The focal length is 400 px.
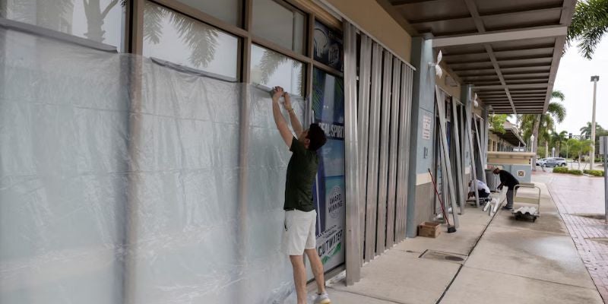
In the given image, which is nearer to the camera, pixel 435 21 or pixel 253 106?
pixel 253 106

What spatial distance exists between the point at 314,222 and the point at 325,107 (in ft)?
4.92

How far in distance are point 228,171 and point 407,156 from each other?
4410mm

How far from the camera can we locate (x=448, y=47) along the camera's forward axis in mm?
8234

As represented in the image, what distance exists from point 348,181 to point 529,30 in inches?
182

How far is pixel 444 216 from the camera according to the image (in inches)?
336

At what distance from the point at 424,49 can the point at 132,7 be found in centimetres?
594

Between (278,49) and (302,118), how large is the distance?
2.43 feet

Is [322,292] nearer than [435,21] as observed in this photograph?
Yes

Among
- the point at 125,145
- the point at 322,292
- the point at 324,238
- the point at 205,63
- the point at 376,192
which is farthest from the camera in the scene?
the point at 376,192

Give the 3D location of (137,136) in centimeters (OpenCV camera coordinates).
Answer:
(-99, -9, 241)

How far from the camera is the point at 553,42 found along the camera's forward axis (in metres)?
7.50

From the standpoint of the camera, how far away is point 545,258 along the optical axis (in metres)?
6.14

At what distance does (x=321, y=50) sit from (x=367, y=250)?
2.65m

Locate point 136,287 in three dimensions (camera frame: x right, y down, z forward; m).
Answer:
(-1.00, 0.81, 2.40)

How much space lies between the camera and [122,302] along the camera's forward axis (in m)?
2.32

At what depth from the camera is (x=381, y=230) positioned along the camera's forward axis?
19.2ft

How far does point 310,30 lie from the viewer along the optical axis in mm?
4238

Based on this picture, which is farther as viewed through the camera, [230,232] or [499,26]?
[499,26]

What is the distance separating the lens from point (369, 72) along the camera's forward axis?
17.1ft

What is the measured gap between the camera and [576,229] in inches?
351

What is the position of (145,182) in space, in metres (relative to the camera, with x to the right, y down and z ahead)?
(-0.96, 0.19, 2.46)

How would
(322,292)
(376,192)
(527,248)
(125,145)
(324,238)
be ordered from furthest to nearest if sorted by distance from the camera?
1. (527,248)
2. (376,192)
3. (324,238)
4. (322,292)
5. (125,145)
